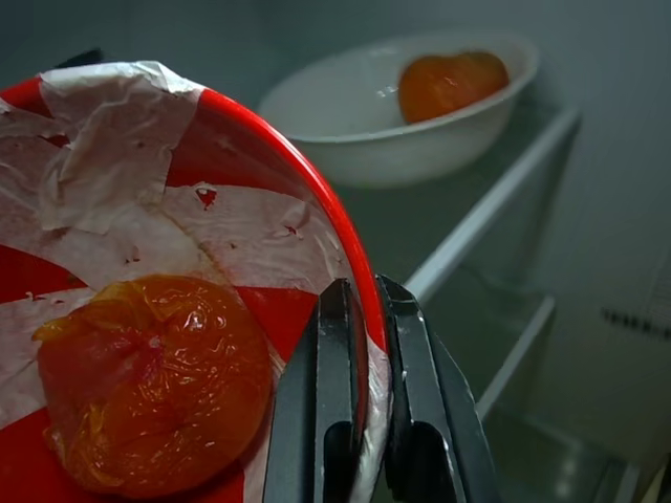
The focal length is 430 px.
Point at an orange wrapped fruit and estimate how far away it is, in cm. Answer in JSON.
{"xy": [151, 393], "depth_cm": 11.4}
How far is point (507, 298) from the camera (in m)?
0.422
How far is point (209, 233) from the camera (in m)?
0.132
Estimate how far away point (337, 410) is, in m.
0.066
